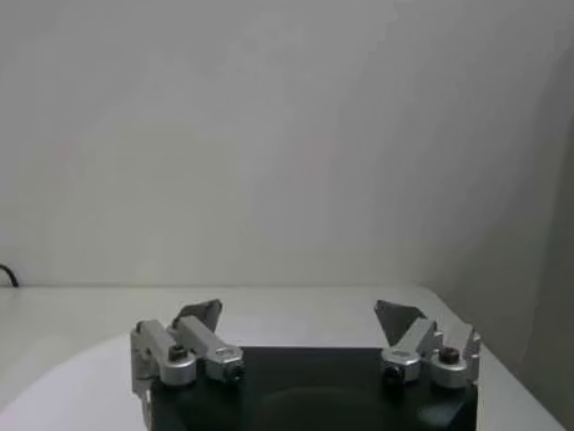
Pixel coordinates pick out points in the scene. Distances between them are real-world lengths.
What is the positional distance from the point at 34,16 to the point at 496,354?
2.894 feet

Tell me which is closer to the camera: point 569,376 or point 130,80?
point 130,80

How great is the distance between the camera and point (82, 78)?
574 mm

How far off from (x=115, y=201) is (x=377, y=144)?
40.4cm

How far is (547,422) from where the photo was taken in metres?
0.34

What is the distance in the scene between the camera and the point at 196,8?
0.56m

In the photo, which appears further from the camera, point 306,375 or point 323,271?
point 323,271

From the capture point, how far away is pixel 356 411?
0.413 feet

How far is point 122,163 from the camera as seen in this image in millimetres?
603

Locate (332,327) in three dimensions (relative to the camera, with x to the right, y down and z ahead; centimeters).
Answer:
(5.7, 14.0, 51.2)

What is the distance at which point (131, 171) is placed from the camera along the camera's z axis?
1.988 ft

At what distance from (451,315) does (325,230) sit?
213mm

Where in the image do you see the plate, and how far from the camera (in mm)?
(87, 375), 372 mm

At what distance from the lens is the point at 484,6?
1.847ft

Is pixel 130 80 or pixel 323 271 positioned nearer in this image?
pixel 130 80

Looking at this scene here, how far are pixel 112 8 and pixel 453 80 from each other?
49.0cm

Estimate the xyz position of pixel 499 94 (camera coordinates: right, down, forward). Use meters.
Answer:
(0.309, -0.176, 0.594)

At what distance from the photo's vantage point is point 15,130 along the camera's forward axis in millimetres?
589
